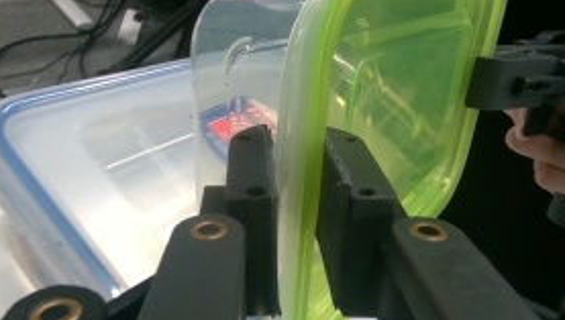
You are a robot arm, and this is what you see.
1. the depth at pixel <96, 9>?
180 centimeters
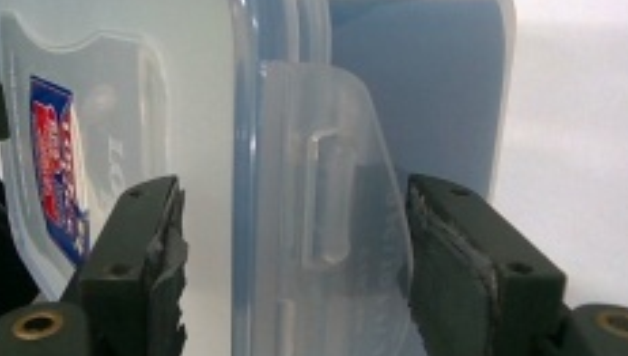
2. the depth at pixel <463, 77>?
12 centimeters
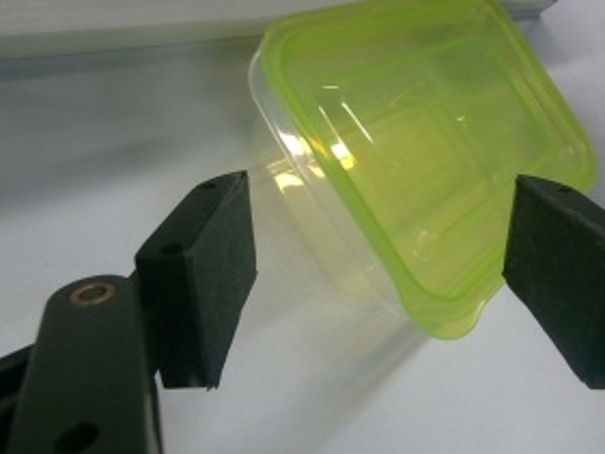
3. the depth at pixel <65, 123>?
16 centimeters
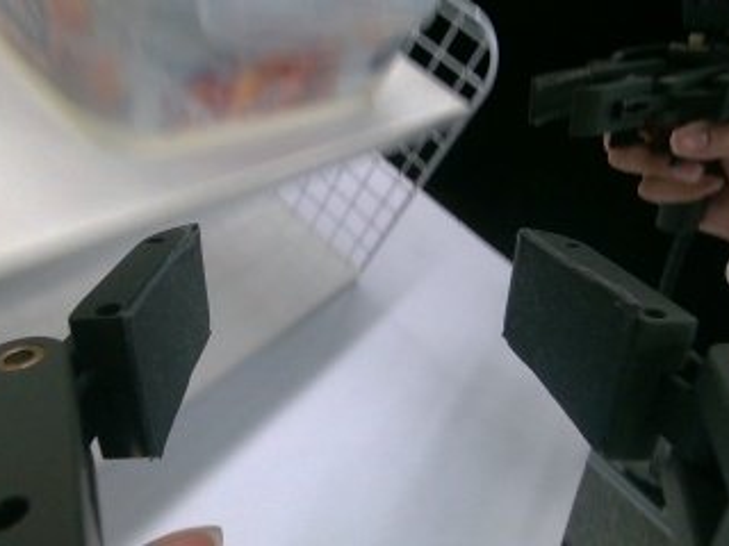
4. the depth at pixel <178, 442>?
31 centimeters
